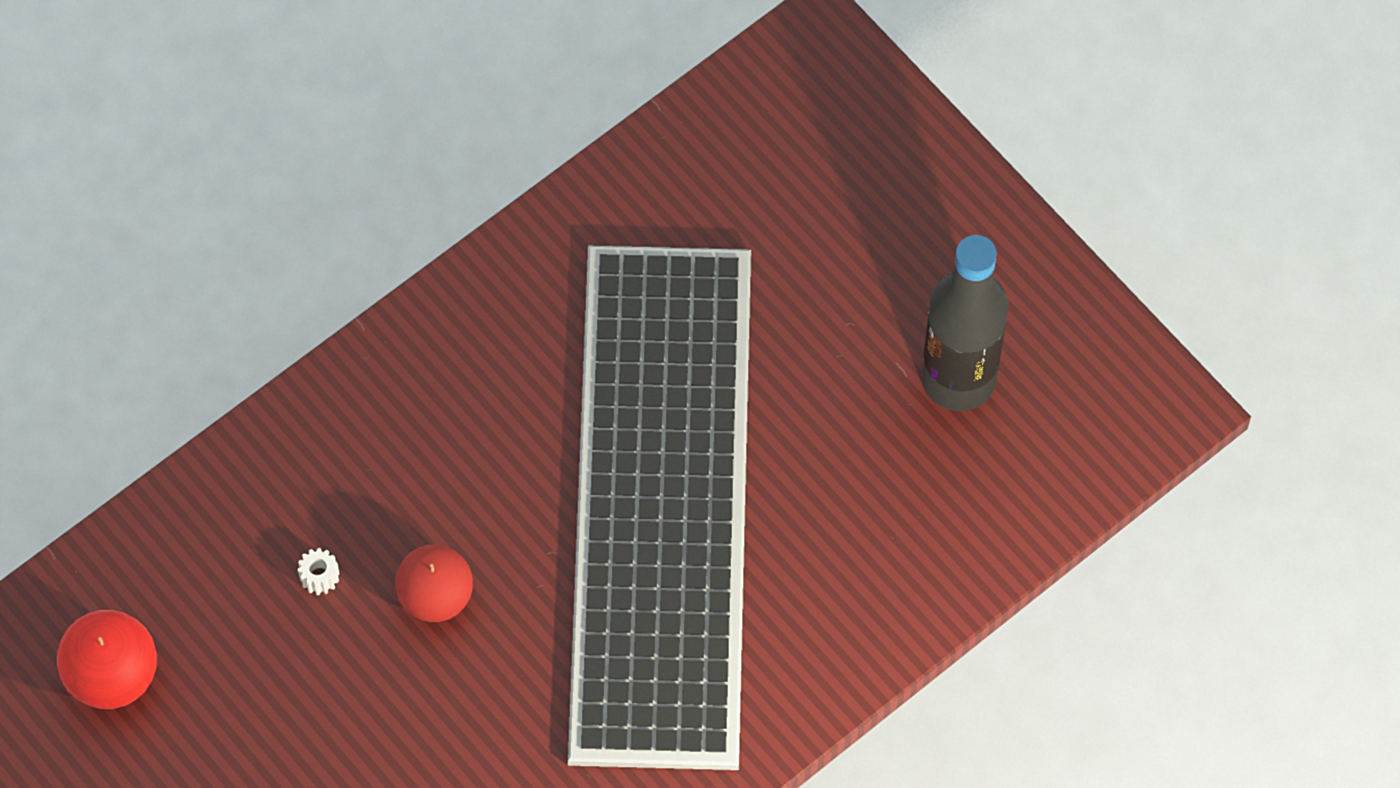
Could you estimate how far pixel (700, 566) is from the camera, in cm? Round it.
Answer: It's roughly 360 cm from the lens.
Give the 3D distance separating pixel (691, 275) and the gear at (316, 563). (in cm) Round it.
Answer: Looks like 38 cm.
How much distance separates the camera from the gear at (316, 563), in cm? Round it.
Answer: 361 cm, roughly.
What is the direct line distance between the bottle at (965, 329) and the keyboard at (661, 509), in cm? Round it.
Answer: About 28 cm.
Find the real distance, not the image one, between pixel (569, 250) and pixel (210, 45). (in cm) Round it.
Answer: Straight line: 86 cm.
Please estimate how far pixel (700, 566) lies from pixel (407, 222). (in cm) Round it.
Answer: That's roughly 89 cm.
What distance separates the keyboard at (661, 509) from the camera, in cm? Round it.
Answer: 362 cm or so.
